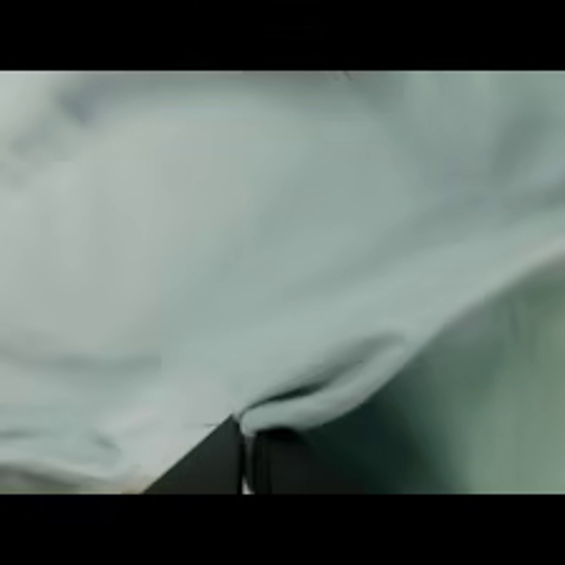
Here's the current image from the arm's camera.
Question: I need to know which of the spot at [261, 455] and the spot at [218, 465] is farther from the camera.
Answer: The spot at [261, 455].

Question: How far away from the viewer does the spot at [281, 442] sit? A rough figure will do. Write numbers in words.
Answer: Sixteen centimetres.

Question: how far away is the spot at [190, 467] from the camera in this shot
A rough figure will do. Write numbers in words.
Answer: Fifteen centimetres.

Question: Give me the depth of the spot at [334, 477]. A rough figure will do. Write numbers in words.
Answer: Fourteen centimetres.

